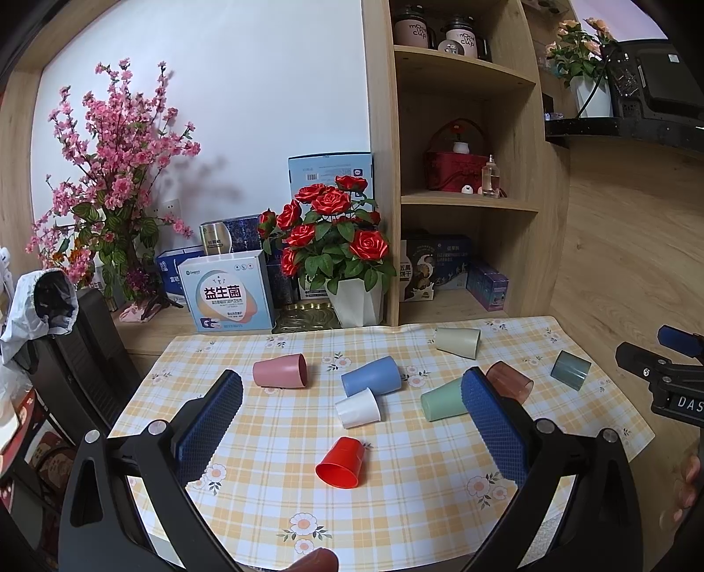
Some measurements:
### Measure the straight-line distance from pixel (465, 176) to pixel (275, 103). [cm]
69 centimetres

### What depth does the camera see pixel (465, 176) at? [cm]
72 centimetres or so.

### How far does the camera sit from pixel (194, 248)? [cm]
91 centimetres from the camera.

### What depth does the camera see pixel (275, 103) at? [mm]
Somewhere near 753 millimetres.

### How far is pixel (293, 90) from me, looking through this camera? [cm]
About 74 centimetres from the camera.

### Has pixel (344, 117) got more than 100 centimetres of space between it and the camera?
Nope

